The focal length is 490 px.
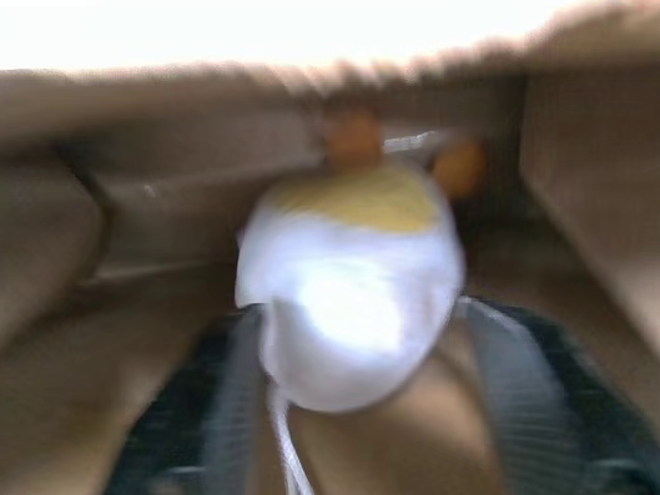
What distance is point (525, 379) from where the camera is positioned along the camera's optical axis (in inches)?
3.12

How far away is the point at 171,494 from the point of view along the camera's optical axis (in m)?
0.060

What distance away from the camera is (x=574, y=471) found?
0.213 feet

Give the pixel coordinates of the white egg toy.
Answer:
[349,291]

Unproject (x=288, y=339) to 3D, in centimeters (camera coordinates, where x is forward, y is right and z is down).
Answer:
(12.0, -1.0, 2.3)

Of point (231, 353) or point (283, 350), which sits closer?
point (231, 353)

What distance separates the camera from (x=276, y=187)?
0.518ft

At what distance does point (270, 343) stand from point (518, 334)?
0.060 metres

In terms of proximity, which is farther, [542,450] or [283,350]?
[283,350]

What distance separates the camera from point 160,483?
0.199ft

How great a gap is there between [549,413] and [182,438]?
0.053 metres

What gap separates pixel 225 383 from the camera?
7.5 cm

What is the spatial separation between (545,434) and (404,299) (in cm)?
5.7

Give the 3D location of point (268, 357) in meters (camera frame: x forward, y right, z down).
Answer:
(0.120, -0.015, 0.027)

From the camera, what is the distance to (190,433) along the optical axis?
0.066 m

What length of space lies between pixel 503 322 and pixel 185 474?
0.060 m

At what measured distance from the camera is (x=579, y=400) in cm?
7.0

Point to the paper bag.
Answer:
(39, 279)

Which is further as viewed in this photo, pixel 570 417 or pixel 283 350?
pixel 283 350
